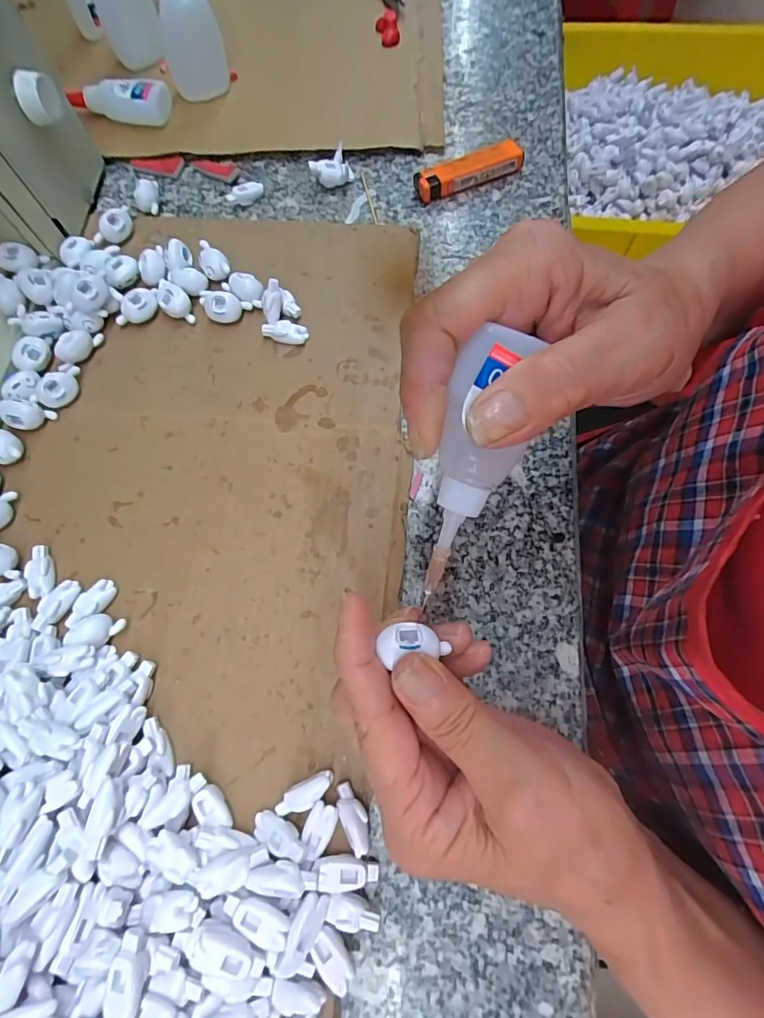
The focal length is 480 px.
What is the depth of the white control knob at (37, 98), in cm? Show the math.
Edge pixels: (25, 69), (49, 126)
Real size ≈ 3.8 cm
Size in the image = √((49 − 25)² + (126 − 69)²) = 62 px
Distance from the camera = focal length × real size / size in the image = 480 × 3.8 / 62 = 29.4 cm
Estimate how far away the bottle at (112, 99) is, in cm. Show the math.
Edge pixels: (66, 96), (172, 104)
Real size ≈ 8.4 cm
Size in the image = √((172 − 66)² + (104 − 96)²) = 106 px
Distance from the camera = focal length × real size / size in the image = 480 × 8.4 / 106 = 38.0 cm
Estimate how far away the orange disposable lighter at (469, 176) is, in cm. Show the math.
Edge pixels: (415, 190), (524, 151)
Real size ≈ 8.5 cm
Size in the image = √((524 − 415)² + (190 − 151)²) = 116 px
Distance from the camera = focal length × real size / size in the image = 480 × 8.5 / 116 = 35.2 cm
